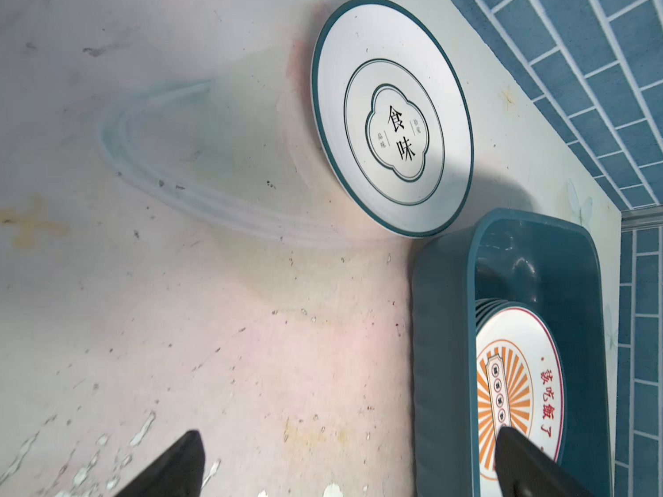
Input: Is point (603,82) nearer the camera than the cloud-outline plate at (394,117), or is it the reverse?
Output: the cloud-outline plate at (394,117)
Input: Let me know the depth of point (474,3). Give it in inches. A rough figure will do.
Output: 14 in
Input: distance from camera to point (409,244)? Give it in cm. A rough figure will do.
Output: 27 cm
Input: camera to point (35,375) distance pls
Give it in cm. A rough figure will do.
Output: 14 cm
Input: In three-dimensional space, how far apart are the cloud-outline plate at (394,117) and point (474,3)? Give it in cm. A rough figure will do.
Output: 21 cm
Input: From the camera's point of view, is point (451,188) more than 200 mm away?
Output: yep
